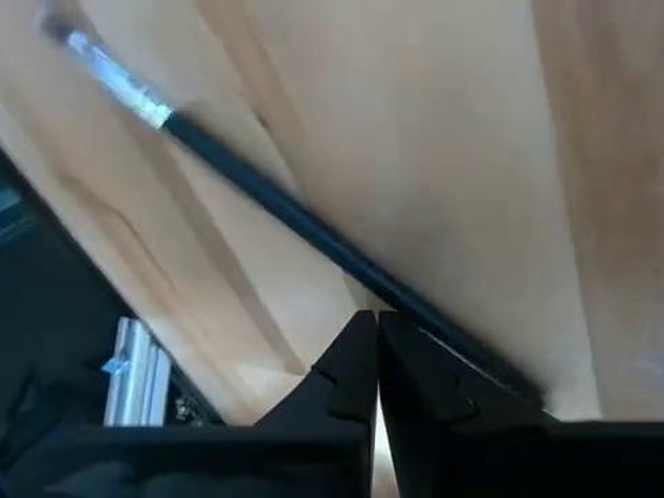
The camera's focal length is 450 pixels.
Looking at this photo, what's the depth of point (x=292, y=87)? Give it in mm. Close to 82mm.
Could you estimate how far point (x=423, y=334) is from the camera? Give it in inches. It's roughly 3.5in from the lens.
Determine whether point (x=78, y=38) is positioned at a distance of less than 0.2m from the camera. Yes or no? Yes.
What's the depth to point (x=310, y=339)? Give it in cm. 13.8cm or so.
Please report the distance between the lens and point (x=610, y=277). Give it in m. 0.072m, roughly.
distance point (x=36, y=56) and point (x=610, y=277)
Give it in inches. Estimated: 5.7in.
